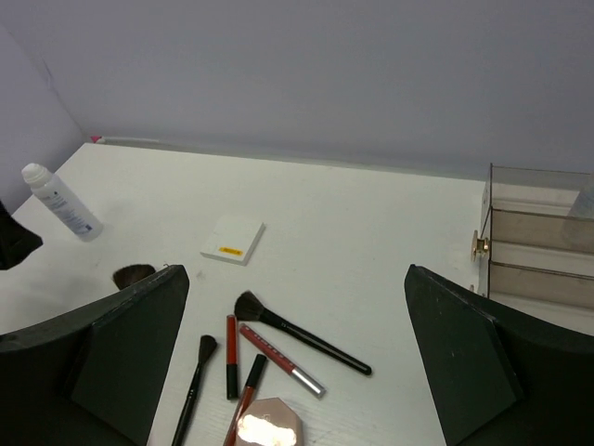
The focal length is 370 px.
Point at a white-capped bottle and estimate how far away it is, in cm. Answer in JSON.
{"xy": [60, 200], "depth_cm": 56.4}
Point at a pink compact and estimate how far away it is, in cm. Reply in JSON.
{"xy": [269, 427], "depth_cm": 36.2}
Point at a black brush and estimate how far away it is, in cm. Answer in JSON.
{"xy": [297, 334], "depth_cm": 43.8}
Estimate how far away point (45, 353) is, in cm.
6.8
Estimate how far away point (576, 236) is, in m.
0.428
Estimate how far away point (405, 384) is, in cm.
38.9
